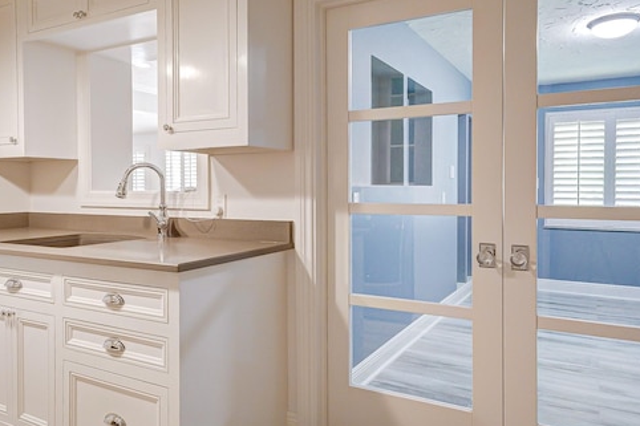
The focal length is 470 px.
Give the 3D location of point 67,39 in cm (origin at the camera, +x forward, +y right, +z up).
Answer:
(265, -138, 95)

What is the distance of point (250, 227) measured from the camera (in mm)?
2273

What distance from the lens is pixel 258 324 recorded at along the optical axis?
2.03 meters

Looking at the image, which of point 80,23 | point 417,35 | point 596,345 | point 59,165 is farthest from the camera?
point 59,165

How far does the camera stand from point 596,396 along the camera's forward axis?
1677 millimetres

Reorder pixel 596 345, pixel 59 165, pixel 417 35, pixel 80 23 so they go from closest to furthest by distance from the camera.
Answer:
pixel 596 345
pixel 417 35
pixel 80 23
pixel 59 165

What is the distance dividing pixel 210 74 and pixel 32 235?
1512mm

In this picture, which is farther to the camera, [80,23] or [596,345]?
[80,23]

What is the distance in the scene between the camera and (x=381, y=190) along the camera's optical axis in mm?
2080

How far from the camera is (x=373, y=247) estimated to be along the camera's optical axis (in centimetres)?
211

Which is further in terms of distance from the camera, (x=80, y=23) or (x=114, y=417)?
(x=80, y=23)

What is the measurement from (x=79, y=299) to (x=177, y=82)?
98cm

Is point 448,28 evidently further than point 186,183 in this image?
No

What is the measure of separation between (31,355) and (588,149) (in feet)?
7.82

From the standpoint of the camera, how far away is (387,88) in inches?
80.5

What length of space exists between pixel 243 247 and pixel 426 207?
799 mm

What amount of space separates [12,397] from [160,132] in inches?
52.2

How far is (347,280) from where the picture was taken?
2145 mm

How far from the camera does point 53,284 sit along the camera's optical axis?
1.98 metres

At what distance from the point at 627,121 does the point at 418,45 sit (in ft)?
2.81

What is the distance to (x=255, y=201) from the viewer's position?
2274 millimetres

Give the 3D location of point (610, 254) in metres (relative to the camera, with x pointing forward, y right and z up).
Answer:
(1.64, 1.05, -0.15)

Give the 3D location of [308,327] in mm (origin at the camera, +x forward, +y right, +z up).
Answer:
(2159, -48, -519)
